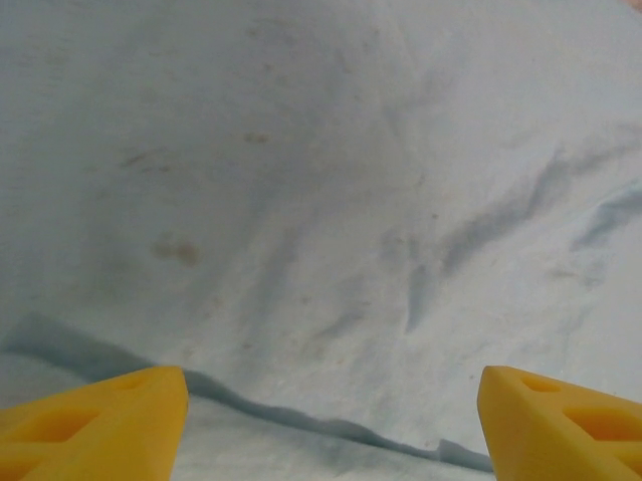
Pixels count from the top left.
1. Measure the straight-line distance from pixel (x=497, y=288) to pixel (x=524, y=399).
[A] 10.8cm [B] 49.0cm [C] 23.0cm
A
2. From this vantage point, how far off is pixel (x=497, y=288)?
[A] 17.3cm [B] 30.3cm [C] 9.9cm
A
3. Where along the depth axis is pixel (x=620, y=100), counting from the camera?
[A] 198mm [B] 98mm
A
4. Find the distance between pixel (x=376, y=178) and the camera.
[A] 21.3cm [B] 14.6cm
B
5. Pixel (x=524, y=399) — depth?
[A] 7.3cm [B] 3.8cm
A
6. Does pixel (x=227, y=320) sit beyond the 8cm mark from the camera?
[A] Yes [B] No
A
